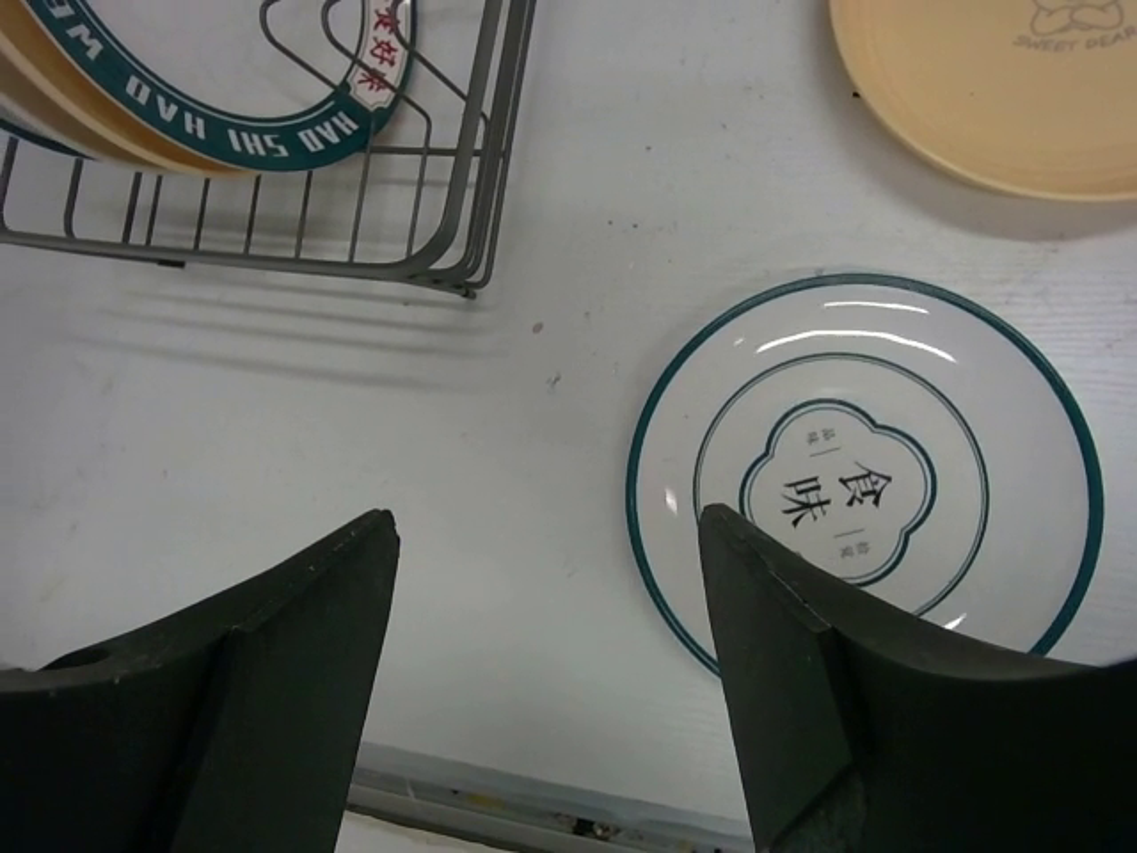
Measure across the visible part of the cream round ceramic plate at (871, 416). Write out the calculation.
Real span ≈ 18.7 cm
Opposite edges: (628, 481), (1095, 454)
Span in the image = √((1095 - 628)² + (481 - 454)²) = 468 px
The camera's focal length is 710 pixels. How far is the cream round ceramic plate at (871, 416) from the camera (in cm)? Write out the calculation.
Distance = focal length · real span / span in the image = 710 · 18.7 / 468 = 28.4 cm
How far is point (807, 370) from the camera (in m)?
0.304
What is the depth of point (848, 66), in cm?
29.3
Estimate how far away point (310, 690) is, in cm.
10.0
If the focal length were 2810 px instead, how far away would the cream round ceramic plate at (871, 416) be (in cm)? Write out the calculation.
Distance = focal length · real span / span in the image = 2810 · 18.7 / 468 = 112.3 cm
